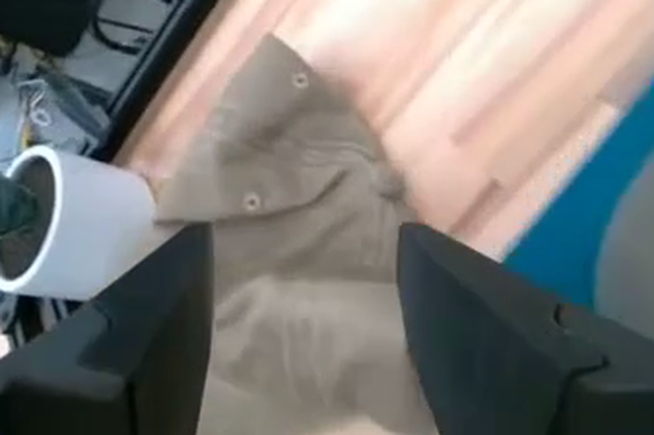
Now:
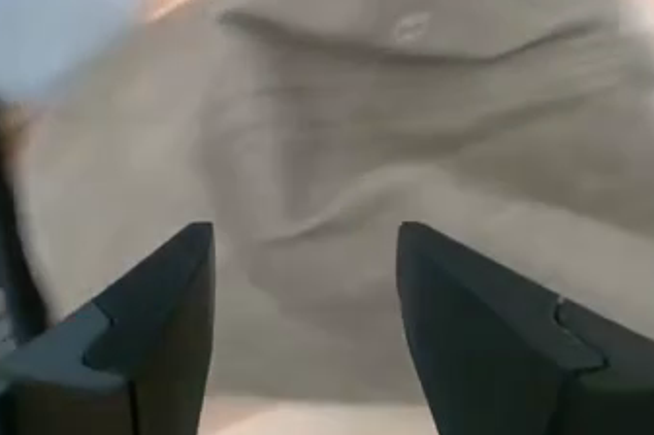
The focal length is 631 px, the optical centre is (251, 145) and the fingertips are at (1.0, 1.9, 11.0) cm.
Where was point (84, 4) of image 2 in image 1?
[113, 228]
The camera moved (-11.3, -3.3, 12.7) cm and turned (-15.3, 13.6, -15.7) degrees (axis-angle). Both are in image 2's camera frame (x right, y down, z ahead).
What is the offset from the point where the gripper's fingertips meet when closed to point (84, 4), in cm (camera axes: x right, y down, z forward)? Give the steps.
Match in image 1: (113, 228)
Lens distortion: small
Corrected for the turn = (113, 228) rotated by (15.3, -13.6, 15.7) degrees = (-52, -7)
Shift in x = -52 − 84 = -136 px
Pixels from centre = -52 − 251 = -303 px
Depth = (focal length × move right − pixels from centre × move ahead) / shift = (631 × (-11.3) − (-303) × 12.7) / (-136) = (-7130.3 − (-3848.1)) / (-136) = -3282.2 / (-136) = 24.1 cm
Right of the camera = (x − centre x) × depth / focal length = (84 − 251) × 24.1 / 631 = -6.4 cm
Down from the camera = (y − centre y) × depth / focal length = (4 − 145) × 24.1 / 631 = -5.4 cm
From the fingertips = (right, down, depth) − fingertips = (-6.4, -5.4, 24.1) − (1.0, 1.9, 11.0) = (-7.4, -7.3, 13.1) cm
Would the fingertips close on that exact spot? no
